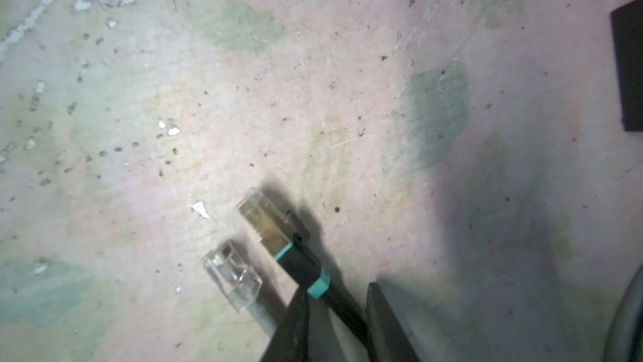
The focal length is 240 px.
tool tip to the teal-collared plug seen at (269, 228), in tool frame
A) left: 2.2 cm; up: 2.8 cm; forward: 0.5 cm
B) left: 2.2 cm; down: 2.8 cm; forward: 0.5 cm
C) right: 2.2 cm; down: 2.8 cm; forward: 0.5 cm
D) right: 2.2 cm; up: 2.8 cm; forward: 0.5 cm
A)
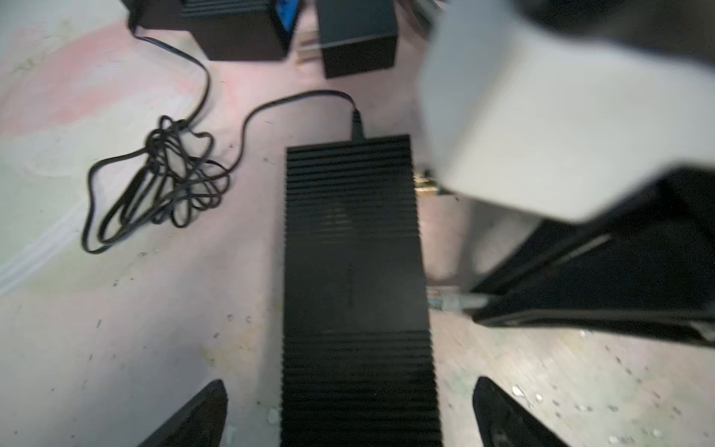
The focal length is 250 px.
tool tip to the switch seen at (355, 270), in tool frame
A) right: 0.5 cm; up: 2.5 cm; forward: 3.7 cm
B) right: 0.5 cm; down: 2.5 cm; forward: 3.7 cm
A)
